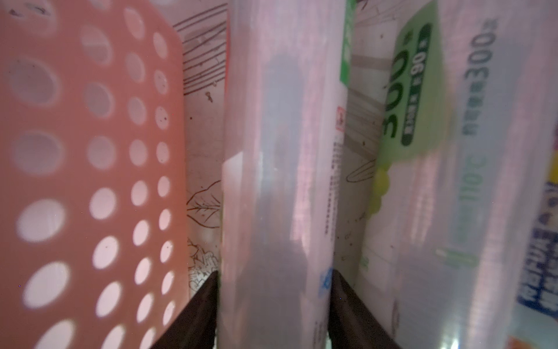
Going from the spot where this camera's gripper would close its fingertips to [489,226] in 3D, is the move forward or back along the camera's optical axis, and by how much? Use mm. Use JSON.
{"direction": "back", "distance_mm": 37}

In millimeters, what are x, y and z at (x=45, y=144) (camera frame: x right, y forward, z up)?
(-61, 52, 7)

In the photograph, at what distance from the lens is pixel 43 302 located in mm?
53

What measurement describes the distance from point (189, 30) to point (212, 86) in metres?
0.03

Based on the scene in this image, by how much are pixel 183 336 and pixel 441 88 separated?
11.4cm

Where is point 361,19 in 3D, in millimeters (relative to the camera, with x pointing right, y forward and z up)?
(44, 99, 72)

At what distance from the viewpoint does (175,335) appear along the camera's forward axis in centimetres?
6.5

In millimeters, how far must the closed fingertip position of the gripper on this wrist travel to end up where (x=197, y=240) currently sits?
52

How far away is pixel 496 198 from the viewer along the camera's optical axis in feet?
0.19

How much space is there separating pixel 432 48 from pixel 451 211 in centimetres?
4.9

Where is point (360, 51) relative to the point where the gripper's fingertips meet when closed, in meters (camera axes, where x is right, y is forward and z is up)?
(0.044, 0.006, 0.108)

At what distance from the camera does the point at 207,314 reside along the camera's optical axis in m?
0.08

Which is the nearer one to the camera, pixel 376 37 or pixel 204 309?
pixel 204 309

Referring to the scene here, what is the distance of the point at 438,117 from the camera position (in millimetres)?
63

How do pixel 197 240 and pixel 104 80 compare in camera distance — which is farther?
pixel 197 240

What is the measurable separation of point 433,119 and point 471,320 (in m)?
0.06

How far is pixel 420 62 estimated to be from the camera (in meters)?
0.07

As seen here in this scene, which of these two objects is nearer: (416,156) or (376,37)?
(416,156)

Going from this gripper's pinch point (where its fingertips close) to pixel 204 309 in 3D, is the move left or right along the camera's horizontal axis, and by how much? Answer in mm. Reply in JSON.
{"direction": "left", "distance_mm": 28}

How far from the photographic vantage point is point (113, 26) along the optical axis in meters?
0.07

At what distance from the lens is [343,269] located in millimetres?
110

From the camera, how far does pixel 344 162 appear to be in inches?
4.16

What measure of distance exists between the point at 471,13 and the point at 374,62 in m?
0.04

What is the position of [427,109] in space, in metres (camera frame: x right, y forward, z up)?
(0.051, 0.065, 0.019)

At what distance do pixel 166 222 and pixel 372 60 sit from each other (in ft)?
0.42
